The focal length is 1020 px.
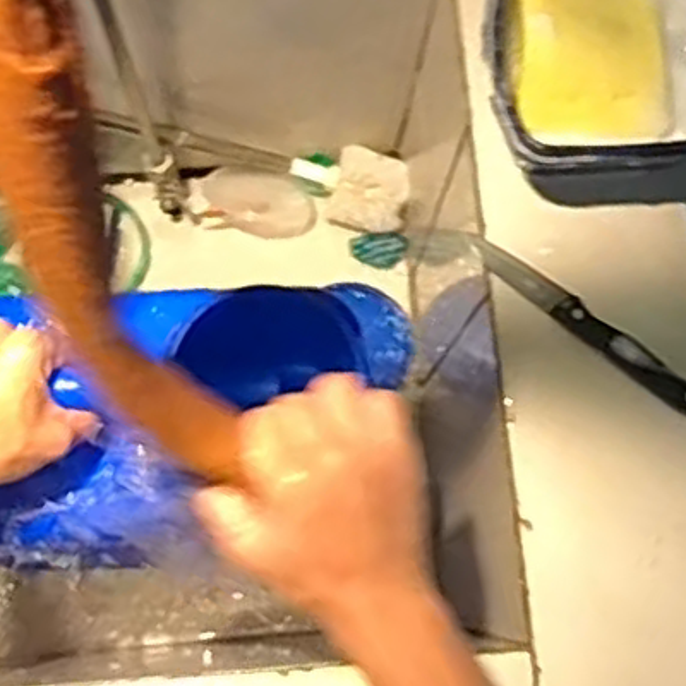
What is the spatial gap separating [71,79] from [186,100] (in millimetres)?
661

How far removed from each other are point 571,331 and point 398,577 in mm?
232

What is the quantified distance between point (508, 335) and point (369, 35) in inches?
17.52

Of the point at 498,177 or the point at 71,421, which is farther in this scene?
the point at 498,177

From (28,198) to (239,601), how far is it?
695 millimetres

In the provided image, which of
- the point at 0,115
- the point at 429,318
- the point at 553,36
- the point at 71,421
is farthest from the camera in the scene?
the point at 429,318

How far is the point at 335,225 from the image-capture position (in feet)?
3.43

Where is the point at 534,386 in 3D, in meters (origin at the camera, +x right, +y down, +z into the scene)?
(0.120, 0.027, 0.648)

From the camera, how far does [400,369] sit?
3.363 feet

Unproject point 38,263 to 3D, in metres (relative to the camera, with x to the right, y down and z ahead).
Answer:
(-0.107, -0.028, 0.355)

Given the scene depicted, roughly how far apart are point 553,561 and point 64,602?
509 millimetres

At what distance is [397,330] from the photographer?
3.368ft

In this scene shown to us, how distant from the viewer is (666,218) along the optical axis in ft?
2.20

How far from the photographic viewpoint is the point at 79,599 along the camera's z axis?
3.083 feet

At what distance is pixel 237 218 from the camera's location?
1022 millimetres

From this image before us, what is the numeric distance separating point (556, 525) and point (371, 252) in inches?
18.36

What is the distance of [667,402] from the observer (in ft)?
2.09

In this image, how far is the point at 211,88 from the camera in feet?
3.11

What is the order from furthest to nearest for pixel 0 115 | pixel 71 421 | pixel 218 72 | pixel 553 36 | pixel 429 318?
pixel 429 318 → pixel 218 72 → pixel 553 36 → pixel 71 421 → pixel 0 115

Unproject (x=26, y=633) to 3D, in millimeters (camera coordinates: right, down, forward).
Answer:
(-294, 270, 946)

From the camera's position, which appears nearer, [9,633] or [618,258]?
[618,258]

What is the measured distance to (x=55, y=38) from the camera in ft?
0.94

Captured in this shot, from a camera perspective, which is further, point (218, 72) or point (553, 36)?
point (218, 72)
